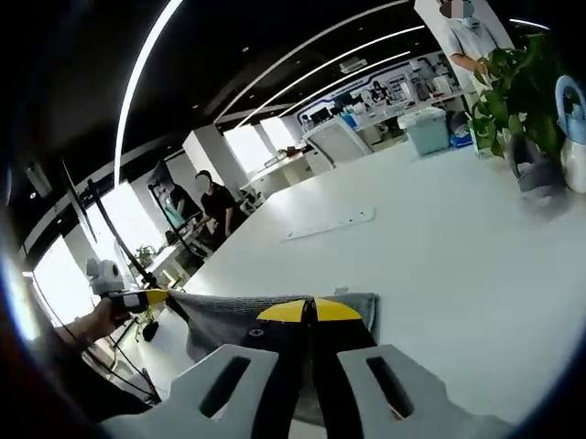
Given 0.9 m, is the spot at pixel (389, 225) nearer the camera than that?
yes
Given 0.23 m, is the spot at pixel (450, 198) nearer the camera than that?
no
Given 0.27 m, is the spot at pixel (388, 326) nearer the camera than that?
yes
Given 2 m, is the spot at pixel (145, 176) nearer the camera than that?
no
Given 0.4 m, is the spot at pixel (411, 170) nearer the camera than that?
no
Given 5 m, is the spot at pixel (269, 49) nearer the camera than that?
yes
